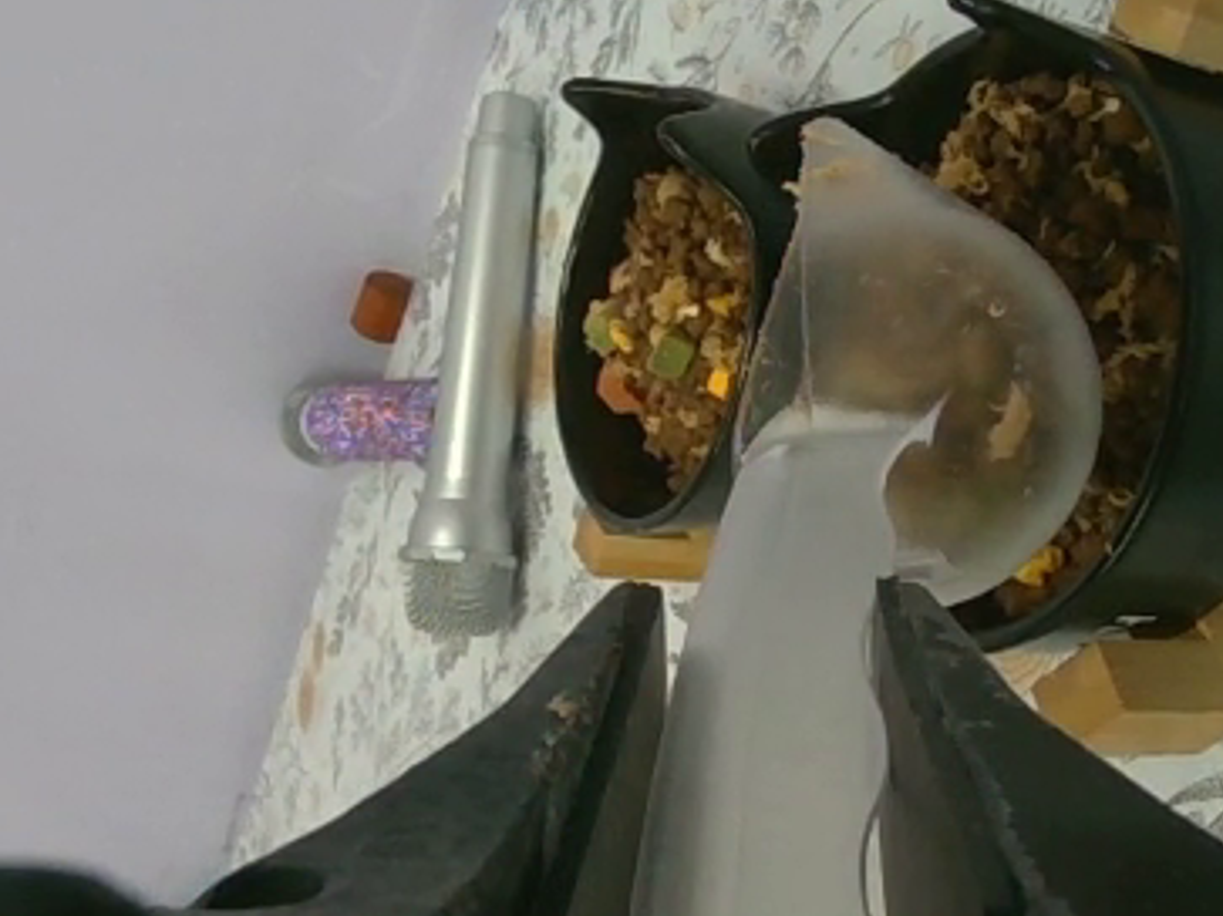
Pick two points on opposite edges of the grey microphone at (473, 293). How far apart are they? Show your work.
Physical size ~ 23.3 cm
Edges: (455, 630), (485, 96)
Size in the image = sqrt((485 - 455)**2 + (630 - 96)**2) = 535 px
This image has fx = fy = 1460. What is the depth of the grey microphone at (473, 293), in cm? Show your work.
Distance = focal length * physical size / size in the image = 1460 * 23.3 / 535 = 63.6 cm
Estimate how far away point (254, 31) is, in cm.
69.5
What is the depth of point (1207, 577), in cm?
26.7
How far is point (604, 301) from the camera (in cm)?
46.9
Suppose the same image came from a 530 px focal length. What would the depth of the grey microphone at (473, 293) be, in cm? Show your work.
Distance = focal length * physical size / size in the image = 530 * 23.3 / 535 = 23.1 cm
